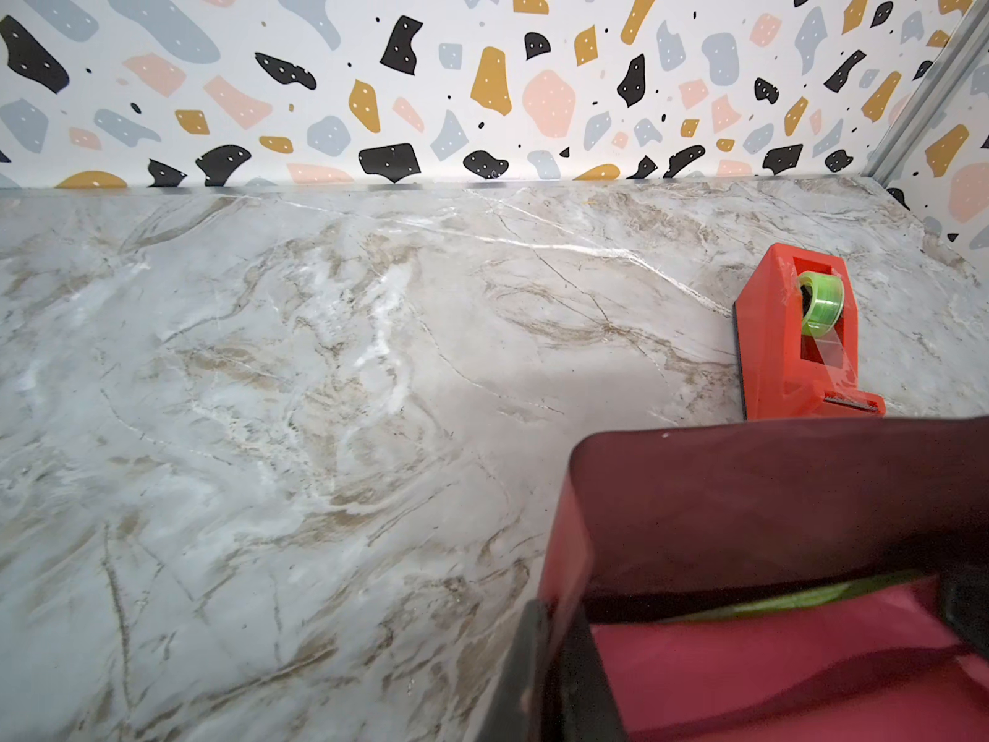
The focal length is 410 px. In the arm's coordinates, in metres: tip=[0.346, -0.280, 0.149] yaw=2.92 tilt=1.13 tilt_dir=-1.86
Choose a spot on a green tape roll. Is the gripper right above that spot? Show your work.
Green tape roll: at (822, 289)
Going straight down, the gripper lands at: (513, 690)
Error right in the picture ~ 0.195 m
Error up in the picture ~ 0.206 m
Picture right, in the arm's axes = (cos(yaw), sin(yaw)) = (cos(2.92), sin(2.92)) = (-0.976, 0.220)
Picture up, in the arm's axes = (-sin(yaw), cos(yaw)) = (-0.220, -0.976)
Move = error right * picture right + error up * picture up = 0.195 * (-0.976, 0.220) + 0.206 * (-0.220, -0.976) = (-0.236, -0.158) m
New position = tip + move = (0.346, -0.280) + (-0.236, -0.158) = (0.110, -0.438) m
Length of the move = sqrt((-0.236)**2 + (-0.158)**2) = 0.284 m
Lined up (within 0.02 m)? 0.284 >= 0.02, so no
